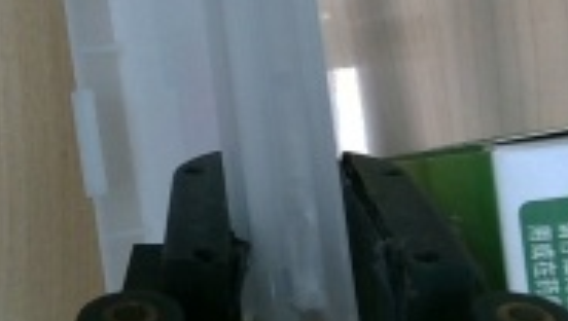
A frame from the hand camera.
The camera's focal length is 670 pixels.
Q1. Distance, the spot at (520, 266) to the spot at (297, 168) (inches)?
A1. 1.3 in

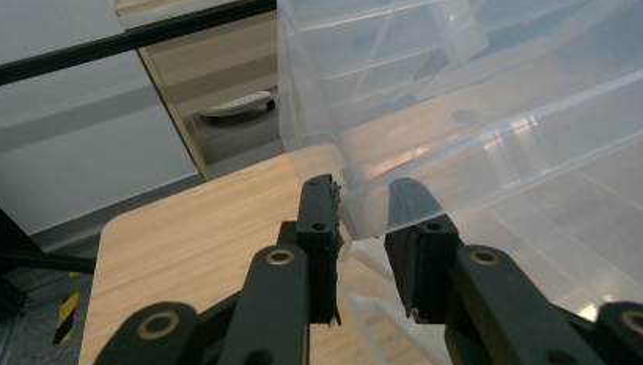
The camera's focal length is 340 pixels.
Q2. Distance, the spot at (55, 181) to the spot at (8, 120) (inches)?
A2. 10.1 in

